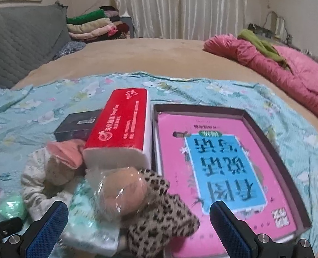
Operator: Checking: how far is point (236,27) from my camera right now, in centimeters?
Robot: 250.8 centimeters.
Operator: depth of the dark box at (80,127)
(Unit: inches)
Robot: 9.8 inches.
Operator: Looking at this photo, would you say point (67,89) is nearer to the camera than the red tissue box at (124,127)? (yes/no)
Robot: No.
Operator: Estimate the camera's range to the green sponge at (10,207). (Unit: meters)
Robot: 0.144 meters.
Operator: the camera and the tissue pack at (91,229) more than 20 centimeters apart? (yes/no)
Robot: No.
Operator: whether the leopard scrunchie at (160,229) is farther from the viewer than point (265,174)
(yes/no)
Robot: No.
